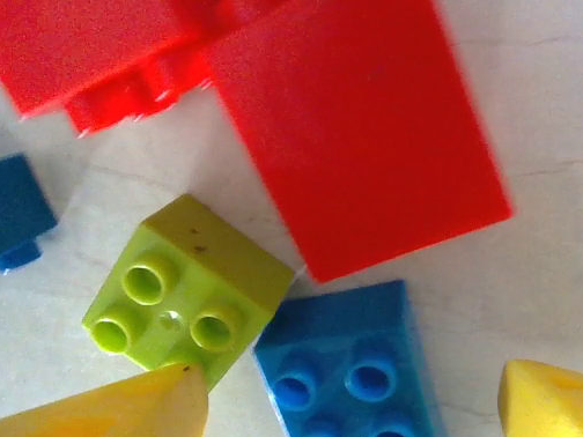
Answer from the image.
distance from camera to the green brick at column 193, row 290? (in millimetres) Around 89 millimetres.
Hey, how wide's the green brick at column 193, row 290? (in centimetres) Around 3.1 centimetres.
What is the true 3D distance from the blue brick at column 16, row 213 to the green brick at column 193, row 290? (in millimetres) Around 48 millimetres.
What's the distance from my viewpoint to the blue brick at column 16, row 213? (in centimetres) Around 10.1 centimetres.
